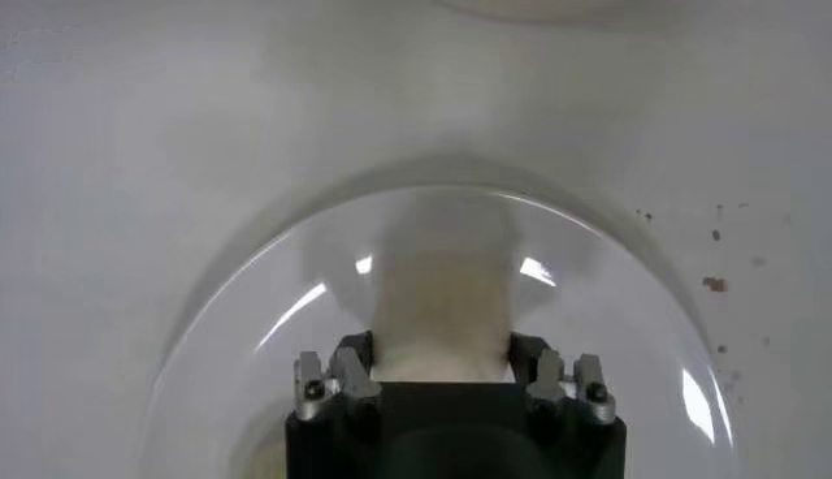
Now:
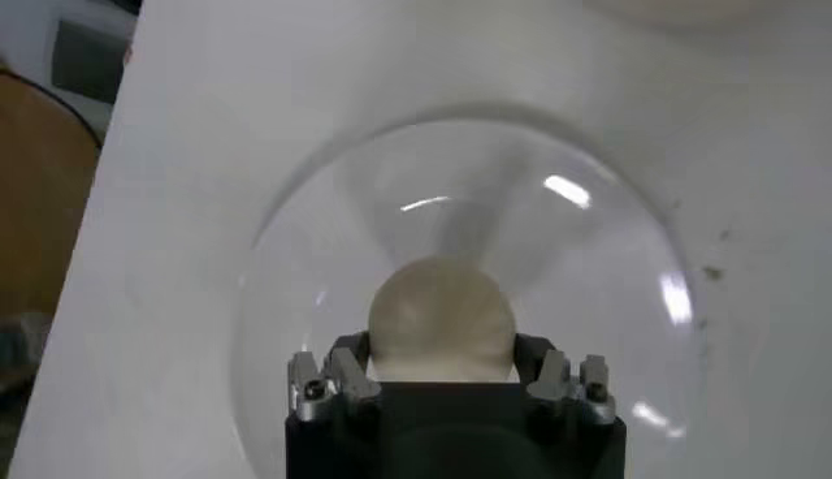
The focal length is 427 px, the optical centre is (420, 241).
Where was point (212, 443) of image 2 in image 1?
out of view
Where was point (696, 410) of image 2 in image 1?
[749, 454]
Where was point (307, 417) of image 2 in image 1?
on the gripper
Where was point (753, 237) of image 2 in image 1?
[745, 227]
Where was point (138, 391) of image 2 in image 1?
out of view
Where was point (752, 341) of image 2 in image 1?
[785, 349]
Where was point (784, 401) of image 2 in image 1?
out of view
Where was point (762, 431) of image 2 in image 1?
out of view
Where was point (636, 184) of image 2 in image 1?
[591, 206]
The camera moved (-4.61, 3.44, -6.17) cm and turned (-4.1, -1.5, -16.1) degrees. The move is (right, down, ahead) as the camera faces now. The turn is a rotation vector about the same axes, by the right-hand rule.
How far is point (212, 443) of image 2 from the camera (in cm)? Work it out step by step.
Match in image 1: out of view, so can't triangulate
Depth ≈ 31.7 cm
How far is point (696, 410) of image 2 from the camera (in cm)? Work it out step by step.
Match in image 1: (749, 454)
Lens distortion: small
With the camera's turn undone = (749, 454) rotated by (4.1, 1.5, 16.1) degrees = (687, 502)
Parallax in y = 502 - 410 = 92 px
Pixels from centre = 502 - 241 = 261 px
Depth = (focal length * move down - pixels from centre * move ahead) / parallax = (427 * 3.44 - 261 * (-6.17)) / 92 = (1468.88 - (-1610.37)) / 92 = 3079.25 / 92 = 33.5 cm
